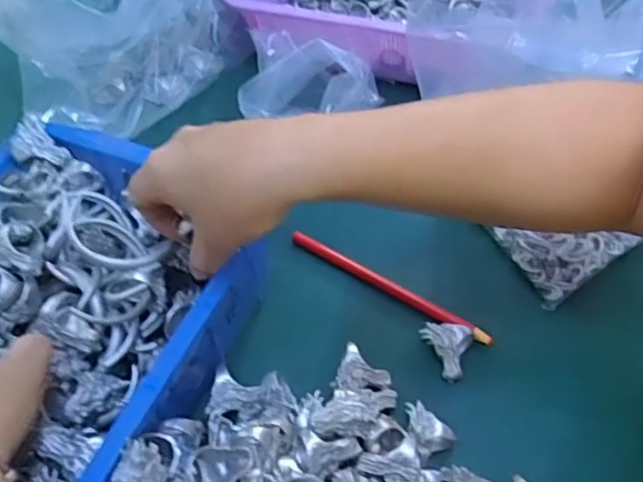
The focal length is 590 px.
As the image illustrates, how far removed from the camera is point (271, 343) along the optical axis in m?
0.417

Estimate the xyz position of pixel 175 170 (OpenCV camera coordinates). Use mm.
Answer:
(-75, -36, 306)

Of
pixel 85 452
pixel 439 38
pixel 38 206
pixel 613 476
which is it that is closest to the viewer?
pixel 85 452

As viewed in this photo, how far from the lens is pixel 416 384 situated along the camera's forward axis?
0.390 metres

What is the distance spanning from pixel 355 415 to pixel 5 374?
0.611 ft

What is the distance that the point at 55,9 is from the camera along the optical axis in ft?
1.655

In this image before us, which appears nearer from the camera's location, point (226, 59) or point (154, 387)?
point (154, 387)

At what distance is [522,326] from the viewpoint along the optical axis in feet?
1.367

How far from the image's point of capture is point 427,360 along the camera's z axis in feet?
1.320

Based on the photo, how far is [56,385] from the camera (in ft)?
1.126

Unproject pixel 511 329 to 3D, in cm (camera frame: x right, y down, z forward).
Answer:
(13.7, 6.4, 41.6)

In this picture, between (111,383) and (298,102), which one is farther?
(298,102)

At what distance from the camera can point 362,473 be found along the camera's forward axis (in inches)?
12.95

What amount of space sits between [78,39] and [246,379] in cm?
34.2

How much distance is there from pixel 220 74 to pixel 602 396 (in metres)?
0.464

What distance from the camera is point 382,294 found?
44.0cm

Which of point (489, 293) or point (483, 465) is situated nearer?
point (483, 465)

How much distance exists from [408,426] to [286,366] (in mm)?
94

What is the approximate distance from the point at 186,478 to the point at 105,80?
0.411m

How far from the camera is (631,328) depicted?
409mm

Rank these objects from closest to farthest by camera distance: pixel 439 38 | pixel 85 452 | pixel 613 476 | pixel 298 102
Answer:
pixel 85 452, pixel 613 476, pixel 439 38, pixel 298 102

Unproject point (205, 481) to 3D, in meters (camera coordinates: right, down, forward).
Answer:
(-0.062, 0.129, 0.318)

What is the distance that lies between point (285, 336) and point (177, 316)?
0.258 feet
